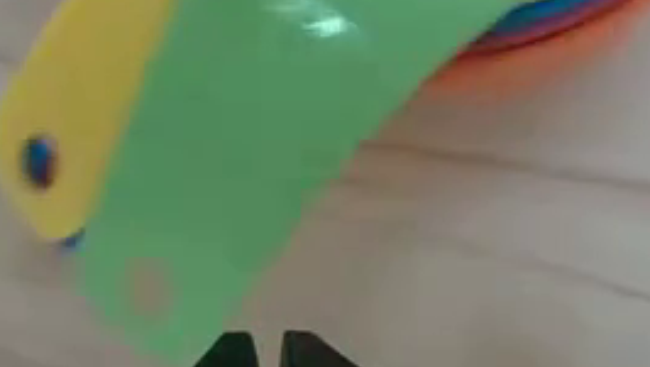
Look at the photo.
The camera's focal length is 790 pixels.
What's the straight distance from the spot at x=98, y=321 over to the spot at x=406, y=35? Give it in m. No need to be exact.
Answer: 0.11 metres
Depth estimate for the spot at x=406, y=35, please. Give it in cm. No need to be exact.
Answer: 12 centimetres
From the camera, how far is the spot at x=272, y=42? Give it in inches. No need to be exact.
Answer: 5 inches
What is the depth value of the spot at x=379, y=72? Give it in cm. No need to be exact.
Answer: 12 centimetres
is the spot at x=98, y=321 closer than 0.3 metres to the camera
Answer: yes
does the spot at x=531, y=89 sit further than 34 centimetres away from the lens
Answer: no
